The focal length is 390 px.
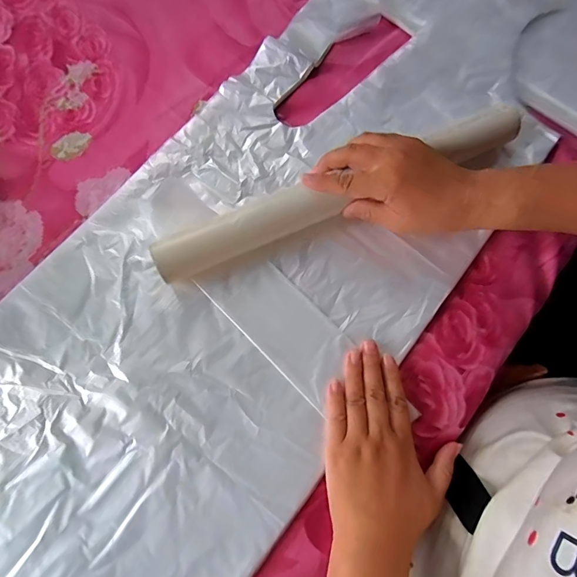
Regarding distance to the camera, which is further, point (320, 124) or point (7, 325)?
point (320, 124)

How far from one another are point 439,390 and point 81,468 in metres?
0.301

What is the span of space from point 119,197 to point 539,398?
0.428 meters

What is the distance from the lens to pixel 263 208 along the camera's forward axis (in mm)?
339

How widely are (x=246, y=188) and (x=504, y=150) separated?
0.261 m

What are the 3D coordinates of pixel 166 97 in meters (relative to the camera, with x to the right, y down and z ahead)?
(-0.128, -0.200, 0.408)

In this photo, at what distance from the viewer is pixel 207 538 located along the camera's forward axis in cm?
29.8

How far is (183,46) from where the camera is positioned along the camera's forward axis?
0.423 meters

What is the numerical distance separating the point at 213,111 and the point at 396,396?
0.326 meters

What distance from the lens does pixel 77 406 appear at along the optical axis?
1.053 ft

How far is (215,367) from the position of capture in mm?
333

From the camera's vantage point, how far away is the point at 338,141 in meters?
0.393

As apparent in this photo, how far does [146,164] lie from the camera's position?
1.245 ft

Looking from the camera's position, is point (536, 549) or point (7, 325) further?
point (7, 325)

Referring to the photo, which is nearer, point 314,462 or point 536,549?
point 536,549

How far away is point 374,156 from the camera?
31.9 cm

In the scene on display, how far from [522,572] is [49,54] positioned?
0.598 m

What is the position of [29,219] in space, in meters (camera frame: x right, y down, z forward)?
(-0.246, -0.065, 0.369)

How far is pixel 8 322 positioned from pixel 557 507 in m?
0.419

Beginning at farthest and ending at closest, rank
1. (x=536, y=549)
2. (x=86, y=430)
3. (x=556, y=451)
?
(x=86, y=430)
(x=556, y=451)
(x=536, y=549)

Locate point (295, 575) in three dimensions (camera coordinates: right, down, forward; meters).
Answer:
(0.006, 0.219, 0.298)

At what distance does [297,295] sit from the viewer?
1.153 feet

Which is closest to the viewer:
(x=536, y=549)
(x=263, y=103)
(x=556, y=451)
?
(x=536, y=549)
